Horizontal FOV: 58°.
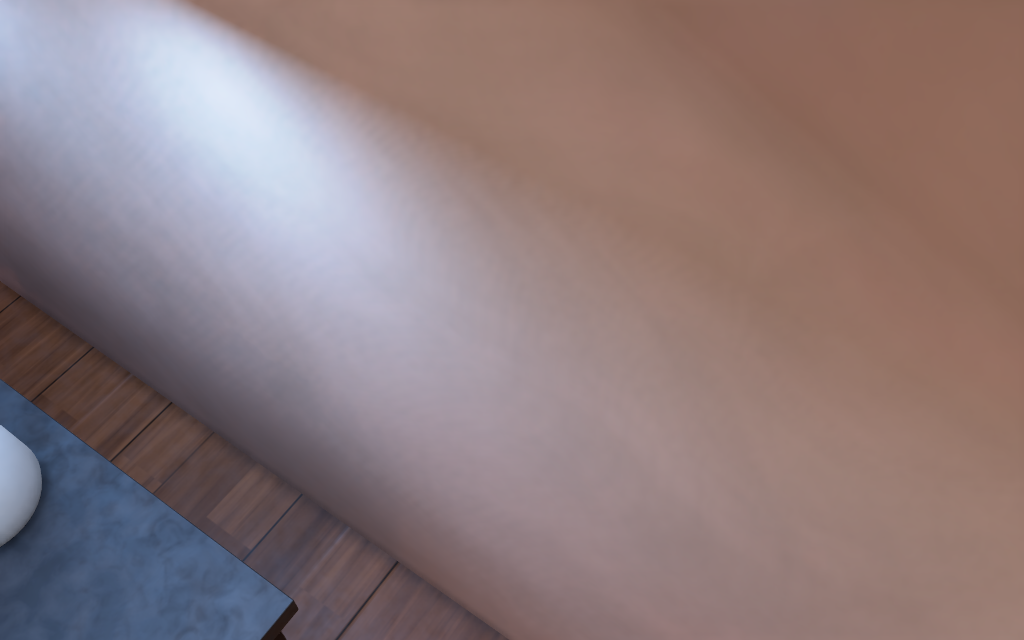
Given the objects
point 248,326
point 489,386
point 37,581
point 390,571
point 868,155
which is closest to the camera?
point 868,155

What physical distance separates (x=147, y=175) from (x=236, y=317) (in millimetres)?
297

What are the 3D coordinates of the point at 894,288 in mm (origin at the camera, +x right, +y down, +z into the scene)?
(269, -22, 654)

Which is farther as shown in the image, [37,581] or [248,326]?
[248,326]

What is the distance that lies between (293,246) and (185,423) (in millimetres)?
1196

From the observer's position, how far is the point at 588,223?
808mm

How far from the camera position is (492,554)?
1618mm

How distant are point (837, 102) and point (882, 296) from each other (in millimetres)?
161

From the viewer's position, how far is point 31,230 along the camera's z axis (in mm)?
1919

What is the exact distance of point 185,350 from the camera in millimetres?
1866

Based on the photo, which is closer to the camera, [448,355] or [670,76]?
[670,76]

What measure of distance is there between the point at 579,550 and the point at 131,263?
37.34 inches

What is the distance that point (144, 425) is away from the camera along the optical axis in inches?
87.82

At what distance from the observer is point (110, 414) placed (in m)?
2.25

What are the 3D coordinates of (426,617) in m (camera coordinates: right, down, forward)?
(-0.182, 0.633, 1.980)

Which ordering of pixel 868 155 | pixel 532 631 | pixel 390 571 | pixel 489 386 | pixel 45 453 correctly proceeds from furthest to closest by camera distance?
pixel 390 571
pixel 532 631
pixel 45 453
pixel 489 386
pixel 868 155

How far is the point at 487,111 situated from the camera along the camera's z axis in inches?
30.79

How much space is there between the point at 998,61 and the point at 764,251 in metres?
0.23

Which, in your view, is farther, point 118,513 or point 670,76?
point 118,513

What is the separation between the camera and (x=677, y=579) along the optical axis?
1.23 meters

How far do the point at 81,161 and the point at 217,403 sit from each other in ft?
2.32

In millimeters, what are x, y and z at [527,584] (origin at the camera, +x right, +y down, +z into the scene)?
(27, 460, 1620)

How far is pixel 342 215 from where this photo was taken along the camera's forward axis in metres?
1.07
